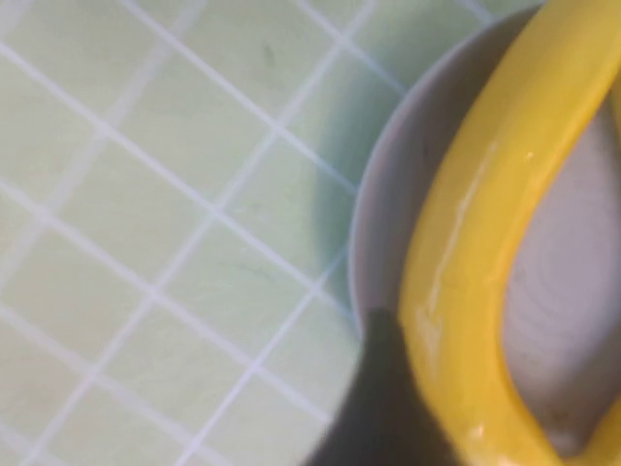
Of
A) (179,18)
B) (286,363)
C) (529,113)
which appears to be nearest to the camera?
(529,113)

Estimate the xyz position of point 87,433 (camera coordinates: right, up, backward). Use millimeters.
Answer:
(-83, -75, -228)

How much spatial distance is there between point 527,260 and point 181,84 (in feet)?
0.491

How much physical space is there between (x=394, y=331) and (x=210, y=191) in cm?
13.1

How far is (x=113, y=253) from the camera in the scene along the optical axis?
0.717 feet

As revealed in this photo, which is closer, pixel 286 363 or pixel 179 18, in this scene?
pixel 179 18

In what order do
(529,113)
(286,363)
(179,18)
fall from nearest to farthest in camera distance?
(529,113) < (179,18) < (286,363)

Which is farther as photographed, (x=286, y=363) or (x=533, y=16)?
(x=286, y=363)

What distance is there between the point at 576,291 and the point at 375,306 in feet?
0.277

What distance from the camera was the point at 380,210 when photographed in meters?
0.220

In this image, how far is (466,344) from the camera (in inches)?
7.69

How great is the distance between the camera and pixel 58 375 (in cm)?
22.4

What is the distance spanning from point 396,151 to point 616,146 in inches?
3.54

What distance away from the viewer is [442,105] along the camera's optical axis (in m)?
0.214

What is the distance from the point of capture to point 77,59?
20.6 cm

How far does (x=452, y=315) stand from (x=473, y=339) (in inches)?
0.45

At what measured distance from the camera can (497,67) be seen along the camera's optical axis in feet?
0.654

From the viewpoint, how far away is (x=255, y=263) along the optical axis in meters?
0.225

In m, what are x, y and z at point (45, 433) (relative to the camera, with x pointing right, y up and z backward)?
(-0.099, -0.075, -0.226)

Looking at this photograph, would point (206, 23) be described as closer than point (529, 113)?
No

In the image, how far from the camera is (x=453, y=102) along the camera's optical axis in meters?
0.215

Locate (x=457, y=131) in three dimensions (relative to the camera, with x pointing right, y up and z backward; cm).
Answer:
(5.8, 4.0, -21.9)

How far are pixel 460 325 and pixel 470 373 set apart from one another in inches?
0.71
